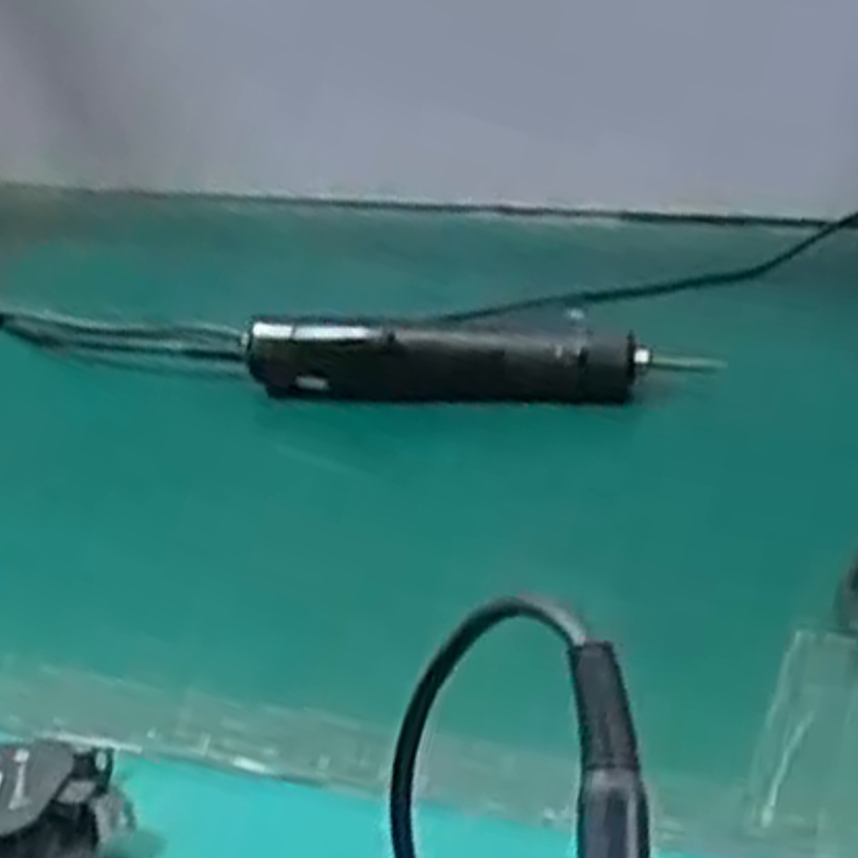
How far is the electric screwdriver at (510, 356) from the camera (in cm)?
78.6
